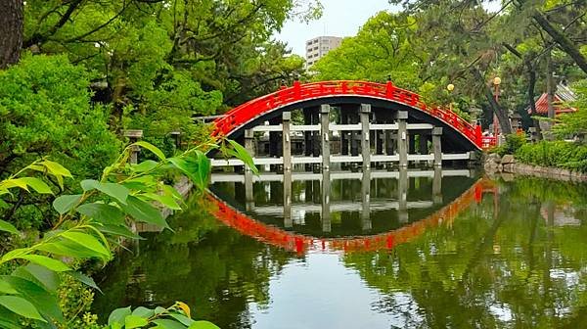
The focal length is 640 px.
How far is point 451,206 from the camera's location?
16.3 m

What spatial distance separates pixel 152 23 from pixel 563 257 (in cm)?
875

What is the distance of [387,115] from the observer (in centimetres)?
3064

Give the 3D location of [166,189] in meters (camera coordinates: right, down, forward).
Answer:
(-0.25, 0.05, 1.28)

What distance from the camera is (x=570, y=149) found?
23.2m

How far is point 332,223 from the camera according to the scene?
45.2ft

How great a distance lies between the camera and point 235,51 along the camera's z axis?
28.2 meters

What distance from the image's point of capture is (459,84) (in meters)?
27.0

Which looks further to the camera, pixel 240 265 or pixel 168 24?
pixel 168 24

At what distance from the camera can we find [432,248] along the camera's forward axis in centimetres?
1070

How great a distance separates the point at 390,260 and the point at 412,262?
36 cm

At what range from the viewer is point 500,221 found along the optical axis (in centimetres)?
1344

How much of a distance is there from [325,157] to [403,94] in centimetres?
448

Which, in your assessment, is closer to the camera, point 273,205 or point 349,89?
point 273,205

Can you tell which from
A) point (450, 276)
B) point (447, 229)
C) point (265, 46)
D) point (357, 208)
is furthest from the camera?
point (265, 46)

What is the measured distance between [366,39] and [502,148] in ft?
40.4

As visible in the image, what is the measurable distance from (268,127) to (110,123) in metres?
14.0

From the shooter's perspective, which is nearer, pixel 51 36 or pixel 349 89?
pixel 51 36

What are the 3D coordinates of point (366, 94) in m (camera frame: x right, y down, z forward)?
(3.10, -2.98, 27.33)

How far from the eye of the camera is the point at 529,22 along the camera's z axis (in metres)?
19.3

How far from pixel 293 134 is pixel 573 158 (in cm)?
2577

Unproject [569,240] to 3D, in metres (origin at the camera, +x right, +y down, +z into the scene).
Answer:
(4.75, 1.30, 11.03)

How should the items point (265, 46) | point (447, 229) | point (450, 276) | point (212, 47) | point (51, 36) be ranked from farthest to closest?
point (265, 46)
point (212, 47)
point (447, 229)
point (51, 36)
point (450, 276)
